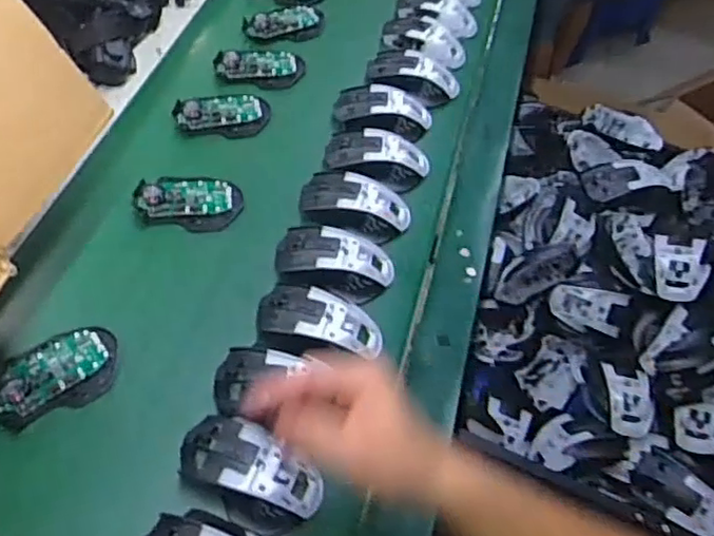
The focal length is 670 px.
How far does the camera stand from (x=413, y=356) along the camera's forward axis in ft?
2.12

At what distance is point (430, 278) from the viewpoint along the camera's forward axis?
27.46 inches

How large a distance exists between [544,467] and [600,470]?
2.66 inches

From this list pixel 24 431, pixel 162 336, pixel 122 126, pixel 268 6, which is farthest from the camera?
pixel 268 6

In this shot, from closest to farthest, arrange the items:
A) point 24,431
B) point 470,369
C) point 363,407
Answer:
point 363,407
point 24,431
point 470,369

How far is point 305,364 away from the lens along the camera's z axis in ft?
1.91

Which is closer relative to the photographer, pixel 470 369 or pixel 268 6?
pixel 470 369

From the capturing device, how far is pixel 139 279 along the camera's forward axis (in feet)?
2.10

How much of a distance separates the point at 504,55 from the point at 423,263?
376 millimetres

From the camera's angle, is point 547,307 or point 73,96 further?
point 547,307

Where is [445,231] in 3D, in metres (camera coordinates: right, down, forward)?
(0.093, -0.040, 0.739)

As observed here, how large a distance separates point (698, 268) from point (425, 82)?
37.5 cm

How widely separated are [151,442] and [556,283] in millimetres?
553

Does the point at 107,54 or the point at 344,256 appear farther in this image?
the point at 107,54

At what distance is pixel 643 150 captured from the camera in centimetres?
103.7

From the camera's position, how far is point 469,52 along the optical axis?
913 mm

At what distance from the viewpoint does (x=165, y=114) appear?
78.4 cm

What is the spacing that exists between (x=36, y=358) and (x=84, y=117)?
22.0 centimetres

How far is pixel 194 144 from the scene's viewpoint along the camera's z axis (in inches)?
30.19

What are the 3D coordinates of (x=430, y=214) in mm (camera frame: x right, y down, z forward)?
(79, -59, 745)

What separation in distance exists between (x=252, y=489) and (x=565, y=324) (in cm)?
49.1

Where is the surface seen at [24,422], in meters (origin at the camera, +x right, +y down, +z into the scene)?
(-0.282, 0.132, 0.549)

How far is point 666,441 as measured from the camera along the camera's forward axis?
0.79m
